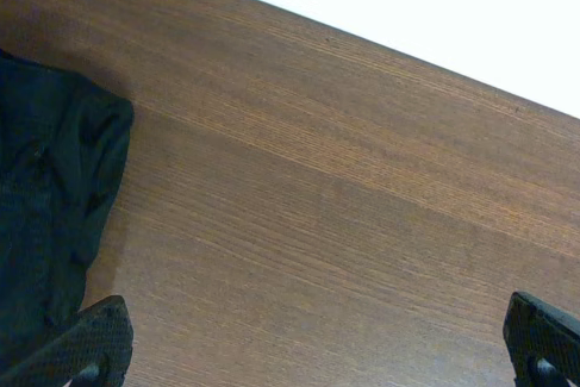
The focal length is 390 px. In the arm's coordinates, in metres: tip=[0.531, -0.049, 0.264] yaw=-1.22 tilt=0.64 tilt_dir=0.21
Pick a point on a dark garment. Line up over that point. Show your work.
Dark garment: at (36, 128)
Going straight down, the gripper lands at: (288, 265)
Gap right in the picture ≈ -0.197 m
Gap up in the picture ≈ 0.103 m
Picture right, in the arm's axes = (cos(yaw), sin(yaw)) = (cos(-1.22), sin(-1.22)) = (0.344, -0.939)
Picture up, in the arm's axes = (-sin(yaw), cos(yaw)) = (0.939, 0.344)
Move = gap right × picture right + gap up × picture up = -0.197 × (0.344, -0.939) + 0.103 × (0.939, 0.344) = (0.029, 0.220) m
New position = tip + move = (0.531, -0.049) + (0.029, 0.220) = (0.560, 0.171) m
Length of the move = √(0.029² + 0.220²) = 0.222 m
Lined up before the move (within 0.02 m)? 0.222 ≥ 0.02, so no
